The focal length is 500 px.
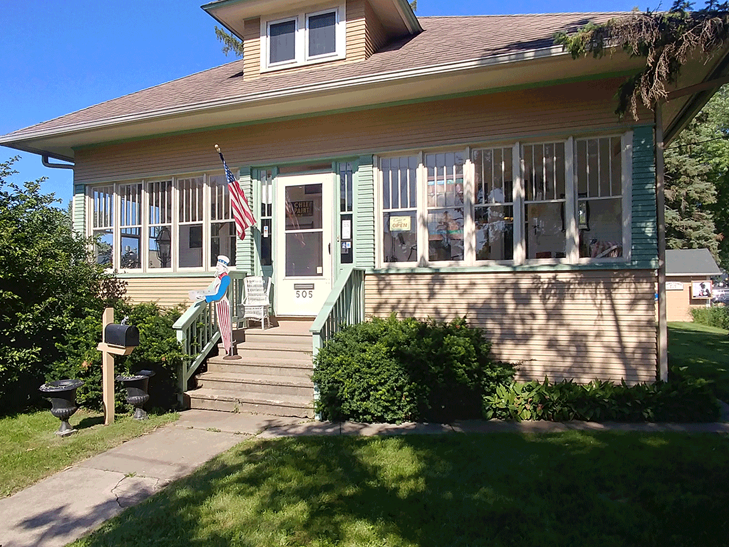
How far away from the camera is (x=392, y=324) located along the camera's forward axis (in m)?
6.26

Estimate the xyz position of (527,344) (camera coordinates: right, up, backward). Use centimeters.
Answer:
(216, -94, -662)

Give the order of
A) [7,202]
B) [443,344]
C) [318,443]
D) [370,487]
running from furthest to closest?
1. [7,202]
2. [443,344]
3. [318,443]
4. [370,487]

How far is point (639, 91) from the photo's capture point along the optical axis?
17.8 feet

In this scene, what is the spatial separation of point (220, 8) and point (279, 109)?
2.71 m

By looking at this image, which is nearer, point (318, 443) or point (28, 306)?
point (318, 443)

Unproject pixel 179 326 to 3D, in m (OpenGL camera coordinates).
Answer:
(-2.39, -0.68, -6.49)

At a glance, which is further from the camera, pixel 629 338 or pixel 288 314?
pixel 288 314

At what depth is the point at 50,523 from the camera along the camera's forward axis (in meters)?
3.46

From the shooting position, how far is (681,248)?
1138 inches

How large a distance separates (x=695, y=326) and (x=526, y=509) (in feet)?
62.7

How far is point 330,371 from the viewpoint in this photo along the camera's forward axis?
561 centimetres

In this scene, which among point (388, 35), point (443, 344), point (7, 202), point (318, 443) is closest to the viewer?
point (318, 443)

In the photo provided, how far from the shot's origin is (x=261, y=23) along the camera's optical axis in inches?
346

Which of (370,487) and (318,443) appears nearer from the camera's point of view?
(370,487)

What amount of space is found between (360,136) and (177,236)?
12.1ft

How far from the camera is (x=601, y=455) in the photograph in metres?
4.36

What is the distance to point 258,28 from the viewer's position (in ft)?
29.4

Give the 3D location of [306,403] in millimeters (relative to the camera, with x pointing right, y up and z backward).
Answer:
(-683, -1515, -5858)

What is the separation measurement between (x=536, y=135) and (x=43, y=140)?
824cm

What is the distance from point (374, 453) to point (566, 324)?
11.0 feet

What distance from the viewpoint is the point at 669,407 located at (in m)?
5.56

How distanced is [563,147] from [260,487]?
561 cm
